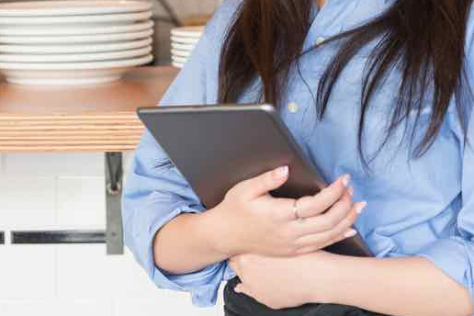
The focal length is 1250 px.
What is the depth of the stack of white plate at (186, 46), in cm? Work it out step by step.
Endpoints: (181, 26), (181, 68)
Actual size ≈ 6.4 cm
Apparent size = 68 - 26 = 42 px
Depth = focal length · actual size / apparent size = 1250 · 6.4 / 42 = 190.5 cm
